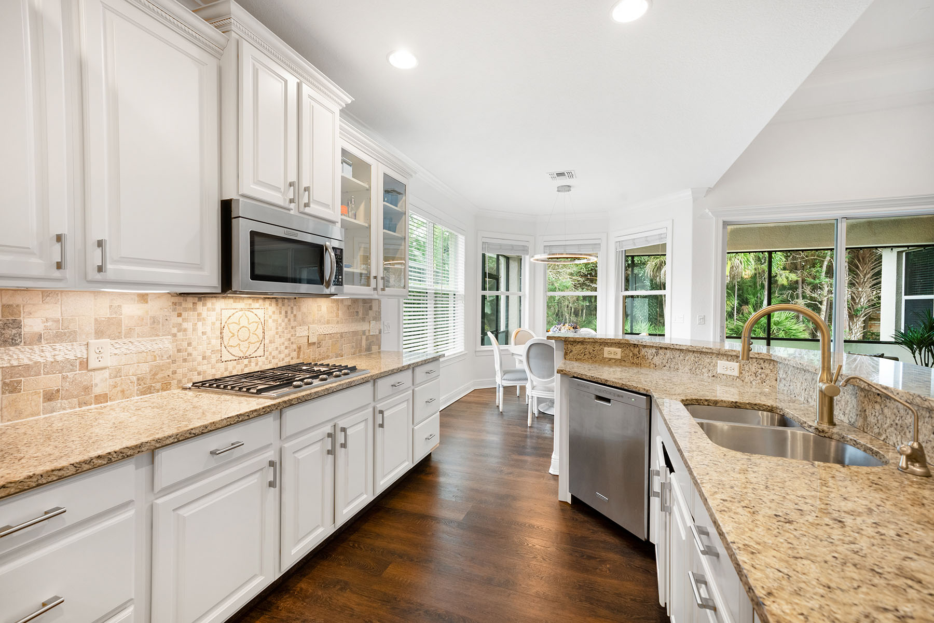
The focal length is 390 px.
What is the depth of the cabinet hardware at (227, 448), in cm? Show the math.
Edges: (210, 454), (243, 442)
Actual size ≈ 13.4 cm
Size in the image = sqrt((243 - 210)^2 + (454 - 442)^2) = 35 px
Distance = focal length * actual size / size in the image = 390 * 13.4 / 35 = 149.3 cm
